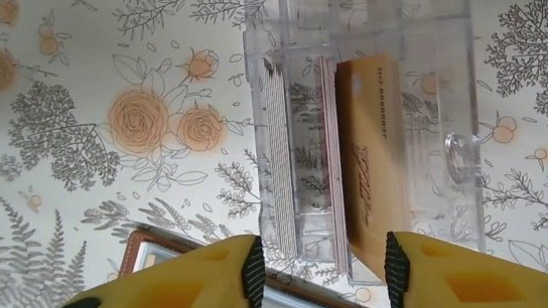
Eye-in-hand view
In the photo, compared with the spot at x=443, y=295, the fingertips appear higher.
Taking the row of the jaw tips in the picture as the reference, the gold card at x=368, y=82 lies above it.
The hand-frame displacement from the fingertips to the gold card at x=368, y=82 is 2 cm right, 2 cm up and 7 cm forward.
